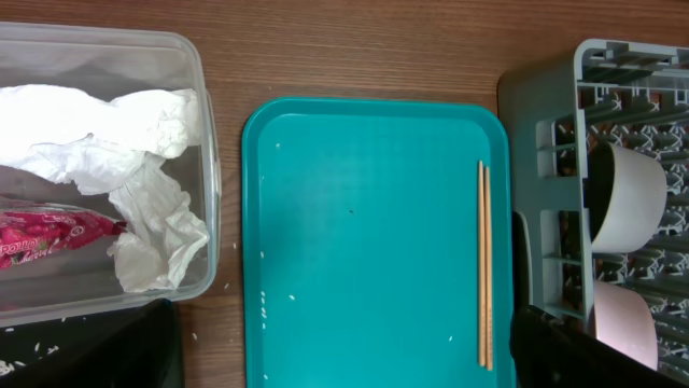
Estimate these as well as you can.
Only counting the approach direction, the teal tray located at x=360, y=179 is forward of the fingertip plane by 0.280 m.
The arm's lateral step to align the jaws with the red wrapper is 0.210 m left.
Measured against the claw, the teal tray lies right.
The remaining forward travel before the fingers are even with the red wrapper is 0.136 m.
